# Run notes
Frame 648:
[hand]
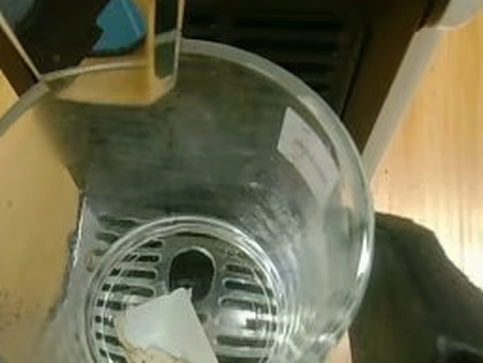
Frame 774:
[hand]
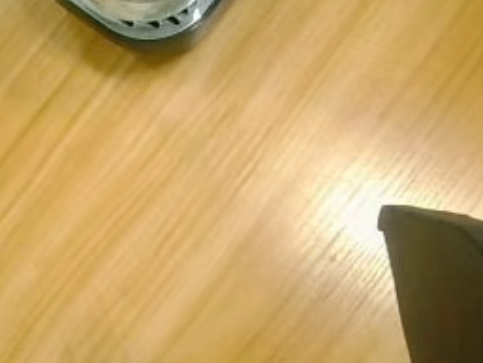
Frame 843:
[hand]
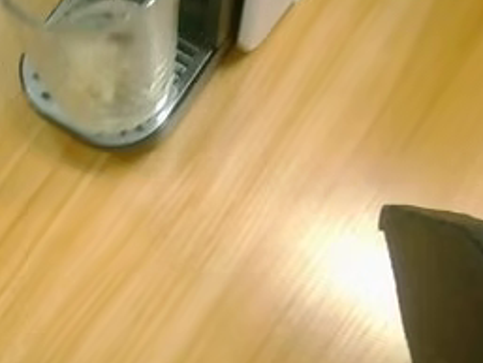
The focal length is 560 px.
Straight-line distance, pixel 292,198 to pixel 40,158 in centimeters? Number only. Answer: 13.6
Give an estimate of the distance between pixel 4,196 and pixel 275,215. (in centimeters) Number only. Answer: 14.4
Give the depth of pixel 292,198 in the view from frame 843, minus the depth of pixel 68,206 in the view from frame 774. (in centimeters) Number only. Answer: 5.5
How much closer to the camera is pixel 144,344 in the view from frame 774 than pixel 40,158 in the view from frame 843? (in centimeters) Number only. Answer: 6.0
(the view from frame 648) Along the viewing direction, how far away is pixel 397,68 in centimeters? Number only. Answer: 11.5
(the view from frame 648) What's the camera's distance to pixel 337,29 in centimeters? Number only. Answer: 10.6
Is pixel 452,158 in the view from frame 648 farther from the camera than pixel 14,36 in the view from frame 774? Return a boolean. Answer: False
